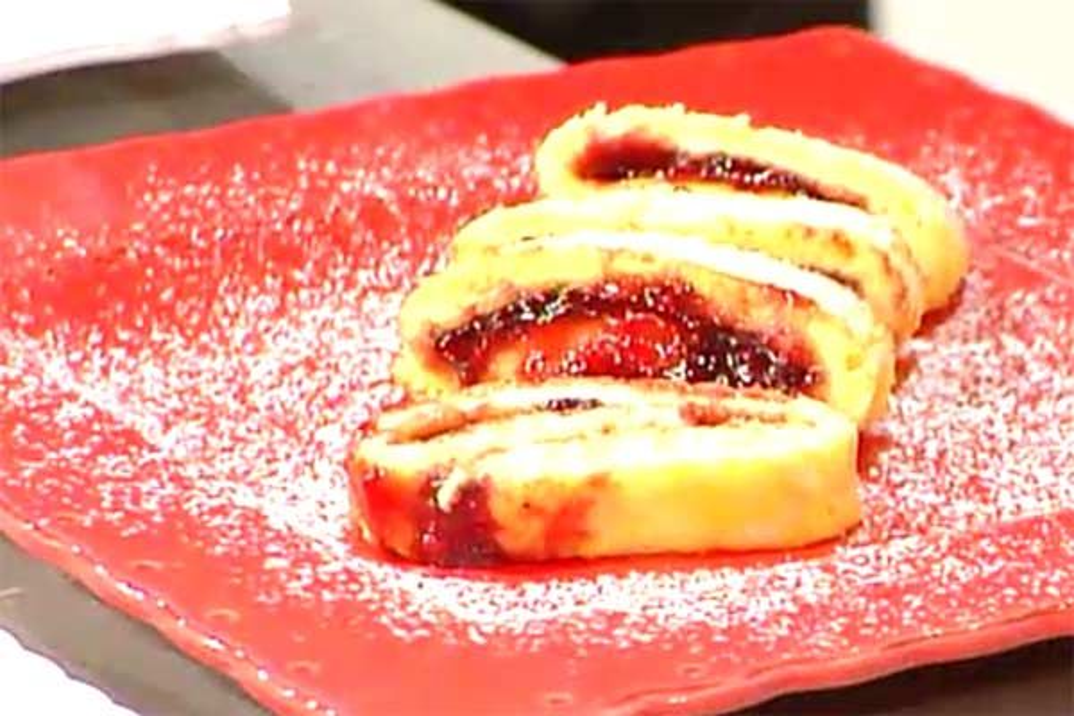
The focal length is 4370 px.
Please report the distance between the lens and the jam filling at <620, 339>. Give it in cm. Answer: It's about 76.4 centimeters away.
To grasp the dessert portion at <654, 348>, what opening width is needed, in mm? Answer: 81 millimeters wide.
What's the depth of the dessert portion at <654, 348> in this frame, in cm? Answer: Maybe 76.2 centimeters.
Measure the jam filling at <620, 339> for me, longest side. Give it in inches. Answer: Probably 2.5 inches.
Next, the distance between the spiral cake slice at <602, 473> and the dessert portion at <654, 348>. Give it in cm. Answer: It comes to 5.1 centimeters.
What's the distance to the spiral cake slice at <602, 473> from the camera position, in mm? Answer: Looks like 717 millimeters.
